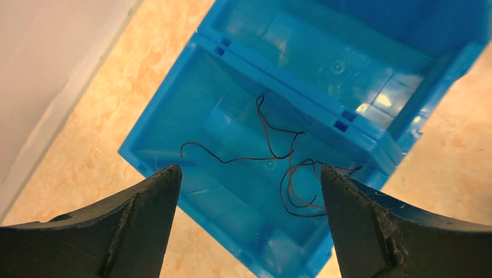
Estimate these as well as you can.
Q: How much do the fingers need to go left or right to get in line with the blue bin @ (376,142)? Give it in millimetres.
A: 102 right
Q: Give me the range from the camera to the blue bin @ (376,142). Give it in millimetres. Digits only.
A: 200
